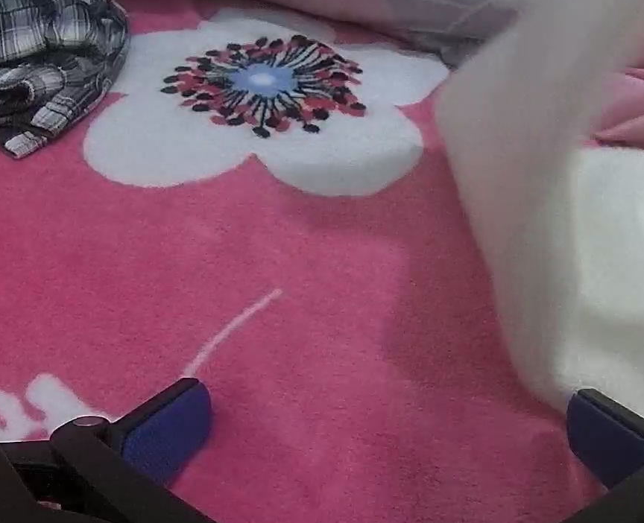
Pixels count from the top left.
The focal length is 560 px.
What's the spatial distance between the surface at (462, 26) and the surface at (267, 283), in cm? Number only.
25.6
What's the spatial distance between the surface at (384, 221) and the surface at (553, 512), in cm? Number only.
13.6
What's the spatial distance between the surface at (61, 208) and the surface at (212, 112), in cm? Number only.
10.7
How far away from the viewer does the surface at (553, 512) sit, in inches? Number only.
5.1
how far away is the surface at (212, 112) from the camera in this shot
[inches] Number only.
11.4
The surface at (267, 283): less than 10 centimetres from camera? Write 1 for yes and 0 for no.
0
